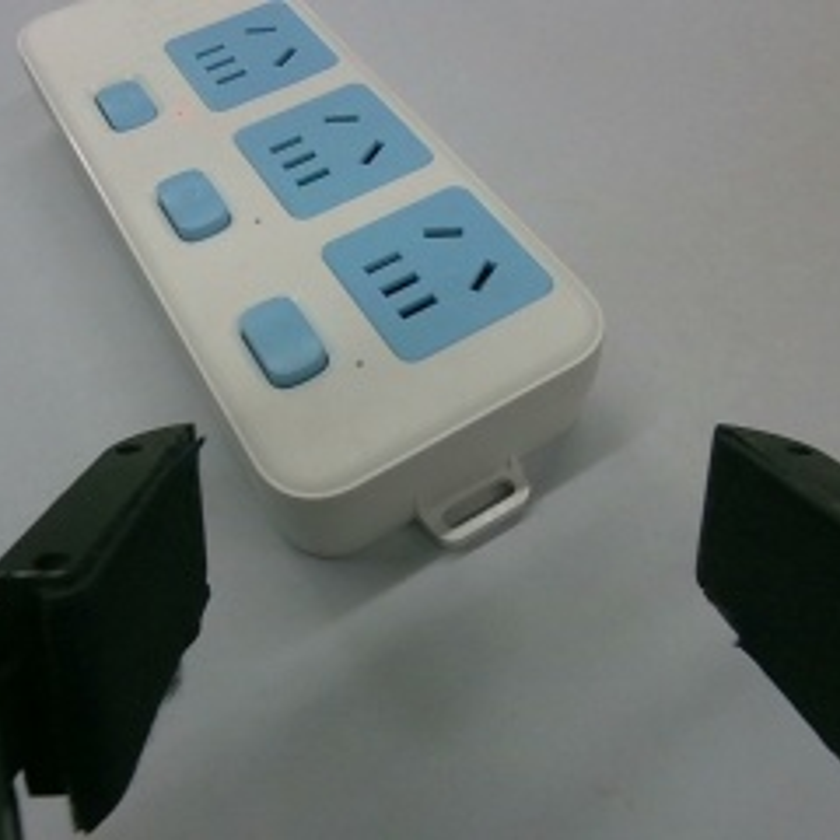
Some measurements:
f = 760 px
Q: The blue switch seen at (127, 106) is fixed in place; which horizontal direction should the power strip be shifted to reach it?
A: left
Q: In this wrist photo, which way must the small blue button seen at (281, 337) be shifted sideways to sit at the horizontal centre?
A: right
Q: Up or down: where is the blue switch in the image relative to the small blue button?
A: up
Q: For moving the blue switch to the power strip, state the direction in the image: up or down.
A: down
